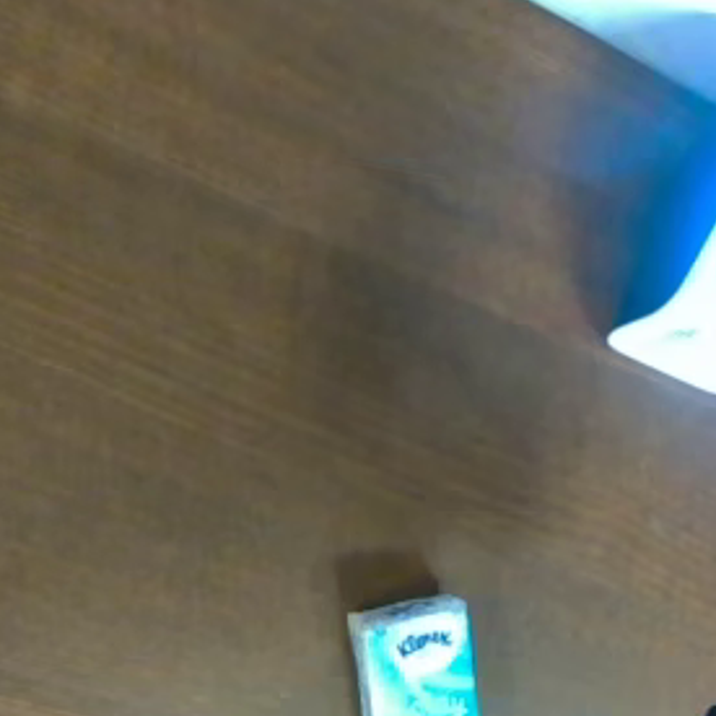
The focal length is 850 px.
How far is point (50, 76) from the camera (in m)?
0.36
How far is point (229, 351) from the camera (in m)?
0.39
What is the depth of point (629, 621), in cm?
44.1
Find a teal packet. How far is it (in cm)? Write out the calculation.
Position in the image: (411, 636)
Edge pixels: (362, 696), (472, 681)
Size in the image = sqrt((472 - 362)^2 + (696 - 681)^2) = 111 px
Actual size: about 5.2 cm
Depth = focal length * actual size / size in the image = 850 * 5.2 / 111 = 39.8 cm
